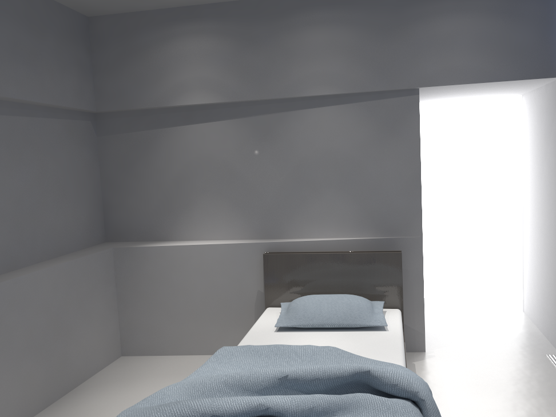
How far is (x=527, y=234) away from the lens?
4.54 meters

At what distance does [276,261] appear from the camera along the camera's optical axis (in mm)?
3848

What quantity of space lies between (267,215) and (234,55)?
1272mm

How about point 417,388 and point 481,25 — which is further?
point 481,25

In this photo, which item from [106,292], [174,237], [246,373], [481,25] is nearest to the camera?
[246,373]

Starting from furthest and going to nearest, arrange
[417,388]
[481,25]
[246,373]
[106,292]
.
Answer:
[106,292]
[481,25]
[246,373]
[417,388]

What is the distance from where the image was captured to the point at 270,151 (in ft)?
13.1

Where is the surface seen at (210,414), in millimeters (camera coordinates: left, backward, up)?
(263, -1972, -803)

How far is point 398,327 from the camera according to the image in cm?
324

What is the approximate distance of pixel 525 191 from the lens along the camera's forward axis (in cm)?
453

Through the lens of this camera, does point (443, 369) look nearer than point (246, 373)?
No

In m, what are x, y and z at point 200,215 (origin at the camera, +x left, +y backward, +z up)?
(0.64, -4.17, -0.06)

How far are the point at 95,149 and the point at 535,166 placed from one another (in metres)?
3.68

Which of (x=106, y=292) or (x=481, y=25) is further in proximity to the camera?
(x=106, y=292)

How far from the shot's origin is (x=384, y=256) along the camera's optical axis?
3.67 m

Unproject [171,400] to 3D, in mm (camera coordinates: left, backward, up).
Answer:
(487, -2317, -878)

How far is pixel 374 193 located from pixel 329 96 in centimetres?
81

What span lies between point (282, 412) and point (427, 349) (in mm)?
2284

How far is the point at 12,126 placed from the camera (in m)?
3.34

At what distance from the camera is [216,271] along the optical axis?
13.1 feet

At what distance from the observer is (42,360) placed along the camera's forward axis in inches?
129

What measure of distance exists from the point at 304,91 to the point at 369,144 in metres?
0.64

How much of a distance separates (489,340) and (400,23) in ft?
8.42
